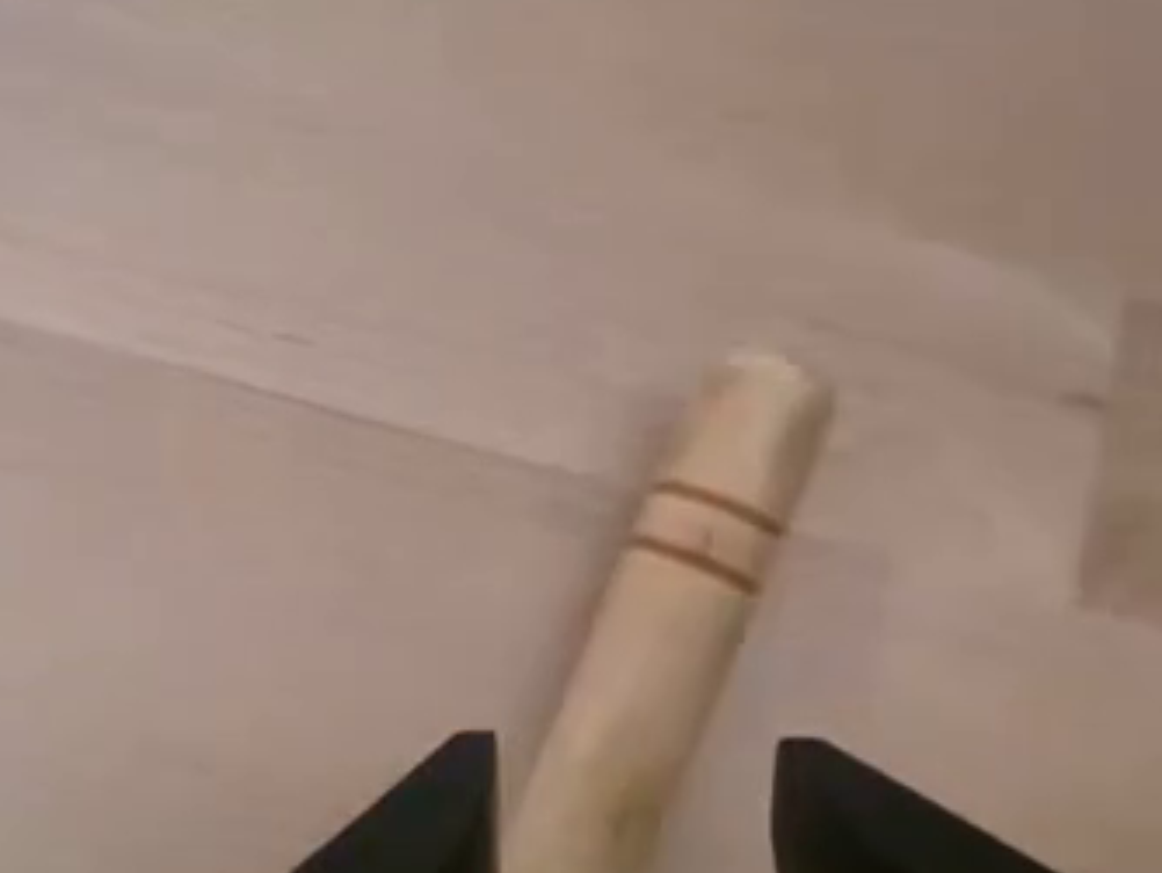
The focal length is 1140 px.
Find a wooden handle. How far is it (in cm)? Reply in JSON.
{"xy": [645, 683], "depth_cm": 13.1}
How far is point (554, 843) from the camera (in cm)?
12.9
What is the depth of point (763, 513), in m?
0.134
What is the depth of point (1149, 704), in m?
0.151
